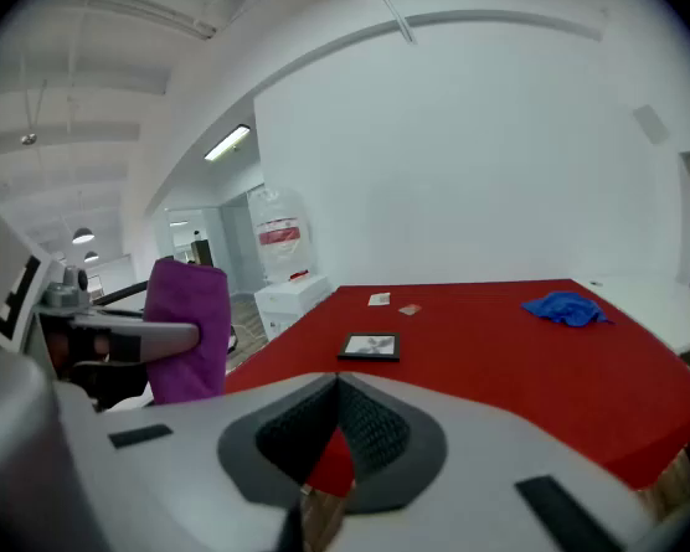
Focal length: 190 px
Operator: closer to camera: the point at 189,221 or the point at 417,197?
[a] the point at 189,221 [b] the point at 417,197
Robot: b
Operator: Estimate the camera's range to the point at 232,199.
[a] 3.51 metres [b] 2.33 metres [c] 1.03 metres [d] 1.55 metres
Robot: a
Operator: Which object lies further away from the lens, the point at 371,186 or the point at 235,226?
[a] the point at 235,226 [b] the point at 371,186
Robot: a
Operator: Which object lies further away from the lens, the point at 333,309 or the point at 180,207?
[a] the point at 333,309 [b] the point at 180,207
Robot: b
